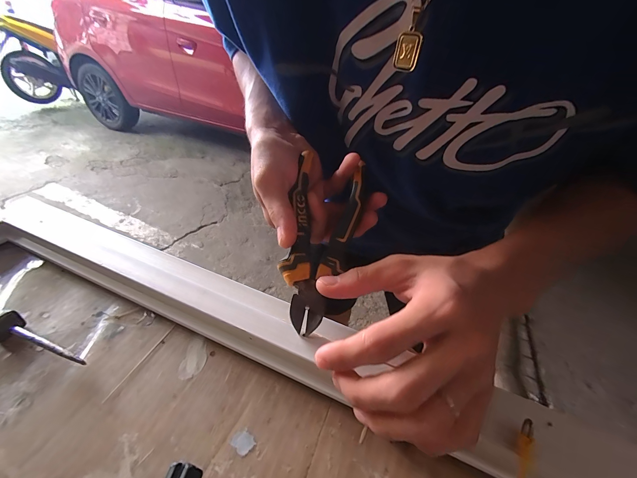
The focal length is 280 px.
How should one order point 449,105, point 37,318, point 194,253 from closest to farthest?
point 449,105
point 37,318
point 194,253

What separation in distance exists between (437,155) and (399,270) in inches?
4.14

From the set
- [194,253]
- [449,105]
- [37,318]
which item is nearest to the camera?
[449,105]

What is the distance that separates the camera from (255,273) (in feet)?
4.526

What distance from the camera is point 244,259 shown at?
1.454 meters

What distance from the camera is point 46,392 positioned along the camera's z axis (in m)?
0.175

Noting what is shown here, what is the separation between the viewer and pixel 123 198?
180.4 centimetres

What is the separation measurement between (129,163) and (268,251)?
5.441ft

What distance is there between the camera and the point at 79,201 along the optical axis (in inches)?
69.33

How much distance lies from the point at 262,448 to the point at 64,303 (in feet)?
0.659

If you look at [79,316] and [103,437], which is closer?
[103,437]

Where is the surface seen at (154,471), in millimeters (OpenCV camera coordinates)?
(-88, 124, 149)

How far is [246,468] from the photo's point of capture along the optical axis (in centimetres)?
15.0

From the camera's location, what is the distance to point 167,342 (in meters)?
0.206

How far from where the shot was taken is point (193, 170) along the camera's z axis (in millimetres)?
2250

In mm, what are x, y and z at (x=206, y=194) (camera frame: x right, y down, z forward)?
(-795, -318, 1976)

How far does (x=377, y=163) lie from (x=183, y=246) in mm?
1472

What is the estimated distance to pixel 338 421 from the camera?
0.171m

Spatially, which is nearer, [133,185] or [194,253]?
[194,253]

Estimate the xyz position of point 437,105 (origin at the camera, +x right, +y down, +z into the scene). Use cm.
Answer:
(8.3, -9.2, 19.3)

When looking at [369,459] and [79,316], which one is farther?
[79,316]

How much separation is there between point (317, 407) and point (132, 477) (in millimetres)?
103

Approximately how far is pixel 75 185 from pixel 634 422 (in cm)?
319.7
